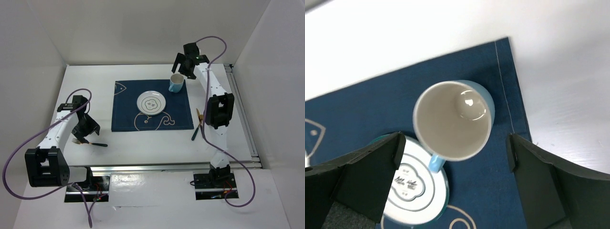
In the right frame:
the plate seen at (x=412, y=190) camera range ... 34 centimetres
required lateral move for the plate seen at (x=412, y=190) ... left
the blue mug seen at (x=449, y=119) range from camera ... 25 centimetres
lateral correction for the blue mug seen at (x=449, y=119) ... left
